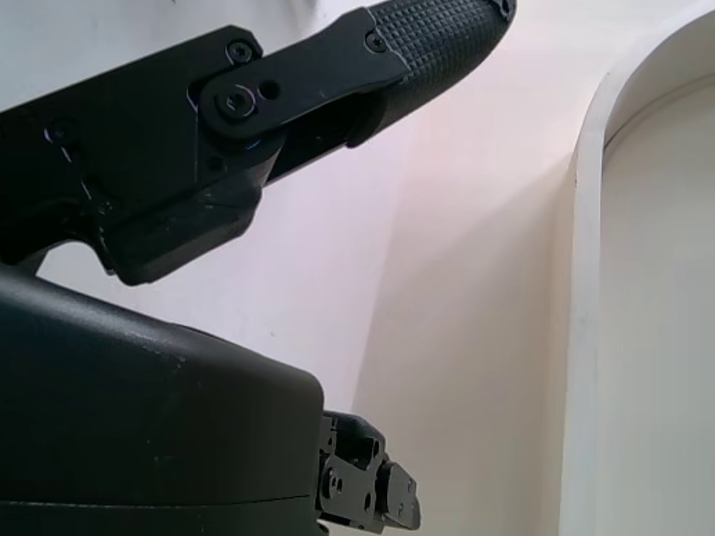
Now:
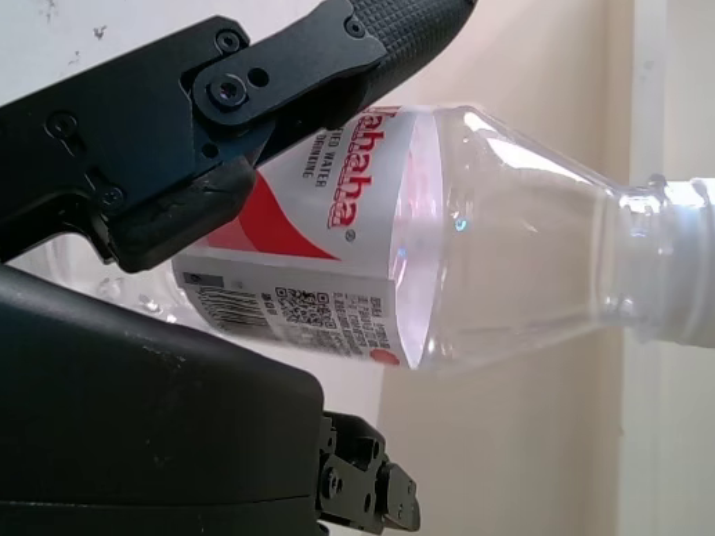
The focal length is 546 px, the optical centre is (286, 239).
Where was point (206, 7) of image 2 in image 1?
hidden
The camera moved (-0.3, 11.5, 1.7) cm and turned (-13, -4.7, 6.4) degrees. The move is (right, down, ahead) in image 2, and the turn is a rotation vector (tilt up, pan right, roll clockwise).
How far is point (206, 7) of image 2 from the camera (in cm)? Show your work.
In image 1: hidden, so can't triangulate
Depth by eye ~ 23.1 cm
